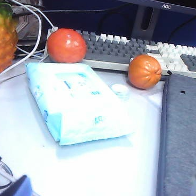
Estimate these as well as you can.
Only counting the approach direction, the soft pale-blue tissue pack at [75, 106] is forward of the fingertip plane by 231 mm.
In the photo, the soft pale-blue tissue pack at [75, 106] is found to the left of the gripper.
